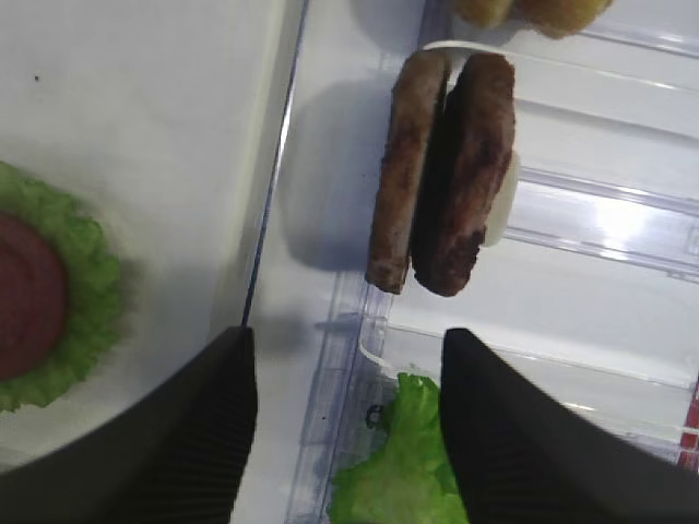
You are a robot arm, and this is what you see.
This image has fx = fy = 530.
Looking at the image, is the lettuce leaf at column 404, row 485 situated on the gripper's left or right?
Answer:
Confirmed: right.
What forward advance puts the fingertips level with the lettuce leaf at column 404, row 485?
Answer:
5.6 centimeters or so.
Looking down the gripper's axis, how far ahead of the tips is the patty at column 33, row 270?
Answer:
Approximately 11.2 centimeters.
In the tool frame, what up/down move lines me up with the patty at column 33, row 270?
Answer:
The up/down offset of the patty at column 33, row 270 from the tool axis, in the end effector's frame, is 2.9 centimeters down.
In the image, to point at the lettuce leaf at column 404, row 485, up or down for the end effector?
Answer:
Go down to aim at the lettuce leaf at column 404, row 485.
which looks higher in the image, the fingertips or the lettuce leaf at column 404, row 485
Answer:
The fingertips are higher in the image.
